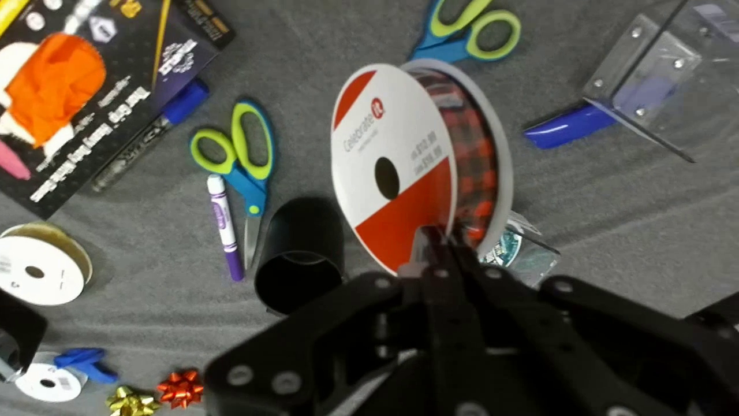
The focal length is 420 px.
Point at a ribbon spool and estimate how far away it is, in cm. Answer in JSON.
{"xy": [393, 156], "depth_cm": 18.5}
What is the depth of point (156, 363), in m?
0.60
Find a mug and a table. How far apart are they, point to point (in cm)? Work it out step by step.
Mug: at (303, 231), depth: about 41.2 cm
Table: at (623, 231), depth: about 51.2 cm
Difference in the image plane: about 37.1 cm
Depth difference = 51.2 - 41.2 = 10.0 cm
Straight-line distance = sqrt(difference in the image plane^2 + depth difference^2) = sqrt(37.1^2 + 10.0^2) = 38.4 cm
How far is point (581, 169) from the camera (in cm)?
46.2
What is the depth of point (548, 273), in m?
0.50
